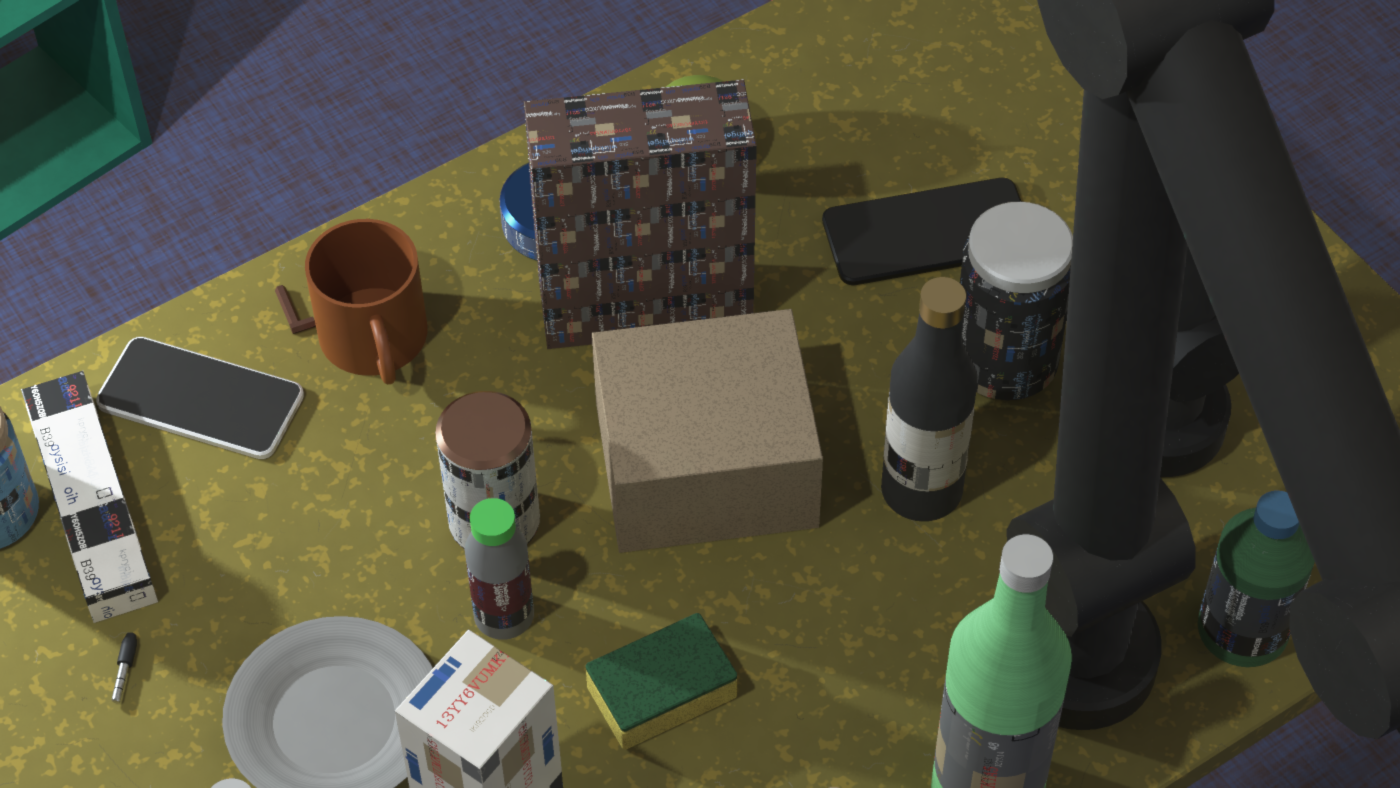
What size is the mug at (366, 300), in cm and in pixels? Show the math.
Real size ≈ 11.7 cm
Endpoints: (355, 219), (377, 374)
Size in the image = √((377 − 355)² + (374 − 219)²) = 157 px
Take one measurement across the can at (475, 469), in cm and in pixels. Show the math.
Real size ≈ 6.4 cm
Endpoints: (441, 473), (534, 464)
Size in the image = √((534 − 441)² + (473 − 464)²) = 93 px
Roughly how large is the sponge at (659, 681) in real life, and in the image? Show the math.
Real size ≈ 9.5 cm
Endpoints: (600, 709), (723, 651)
Size in the image = √((723 − 600)² + (709 − 651)²) = 136 px
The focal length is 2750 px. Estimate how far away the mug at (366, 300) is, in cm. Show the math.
Distance from the camera = focal length × real size / size in the image = 2750 × 11.7 / 157 = 204.9 cm
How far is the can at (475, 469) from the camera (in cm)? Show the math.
Distance from the camera = focal length × real size / size in the image = 2750 × 6.4 / 93 = 189.2 cm
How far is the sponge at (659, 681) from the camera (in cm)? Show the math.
Distance from the camera = focal length × real size / size in the image = 2750 × 9.5 / 136 = 192.1 cm
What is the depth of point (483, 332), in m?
2.098
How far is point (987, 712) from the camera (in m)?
1.710
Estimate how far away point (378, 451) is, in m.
2.035
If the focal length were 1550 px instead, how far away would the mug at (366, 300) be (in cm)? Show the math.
Distance from the camera = focal length × real size / size in the image = 1550 × 11.7 / 157 = 115.5 cm
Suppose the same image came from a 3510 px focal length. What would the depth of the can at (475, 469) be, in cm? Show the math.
Distance from the camera = focal length × real size / size in the image = 3510 × 6.4 / 93 = 241.5 cm
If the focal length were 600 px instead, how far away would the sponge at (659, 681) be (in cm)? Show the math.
Distance from the camera = focal length × real size / size in the image = 600 × 9.5 / 136 = 41.9 cm
